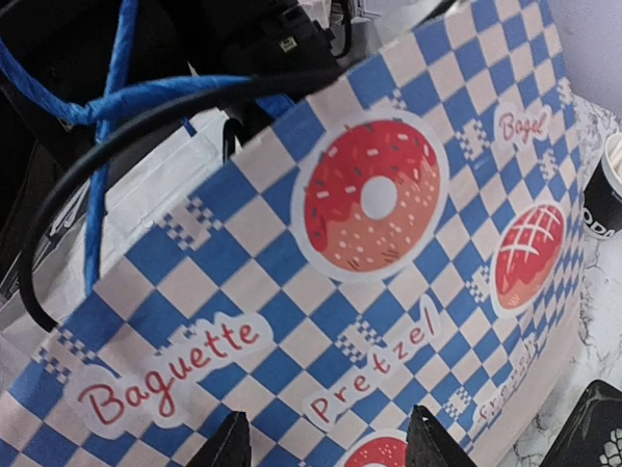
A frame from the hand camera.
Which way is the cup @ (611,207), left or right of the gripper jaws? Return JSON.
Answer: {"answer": "right"}
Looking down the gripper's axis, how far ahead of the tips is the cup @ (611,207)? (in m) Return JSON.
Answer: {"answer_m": 0.219}
